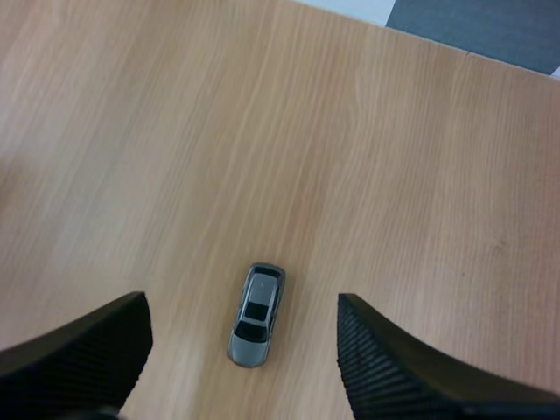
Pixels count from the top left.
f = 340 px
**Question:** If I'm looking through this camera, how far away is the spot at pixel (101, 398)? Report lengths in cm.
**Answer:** approx. 8.6 centimetres

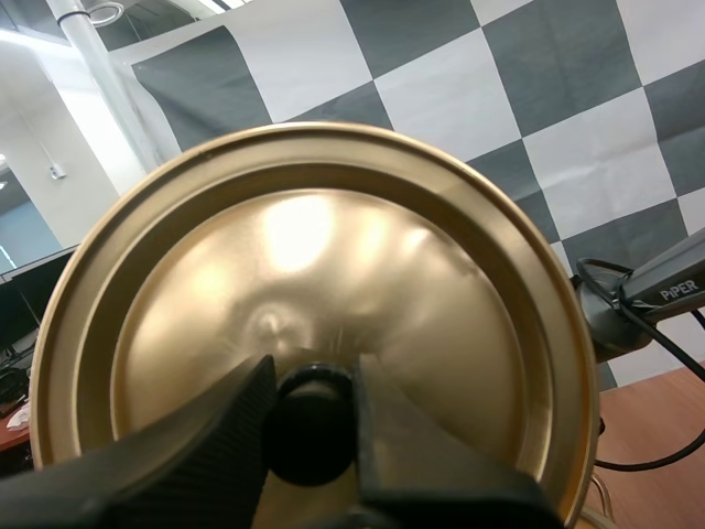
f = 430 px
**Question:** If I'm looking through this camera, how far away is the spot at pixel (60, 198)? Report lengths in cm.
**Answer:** approx. 363.4 centimetres

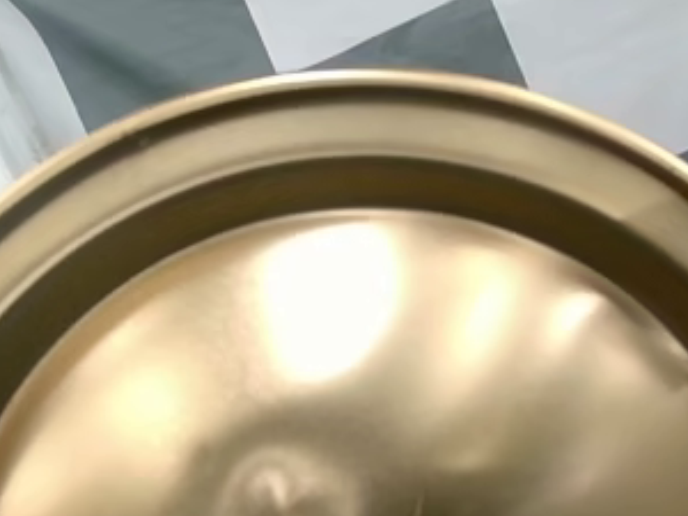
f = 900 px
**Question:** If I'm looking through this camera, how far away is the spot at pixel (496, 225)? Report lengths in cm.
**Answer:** approx. 15.1 centimetres

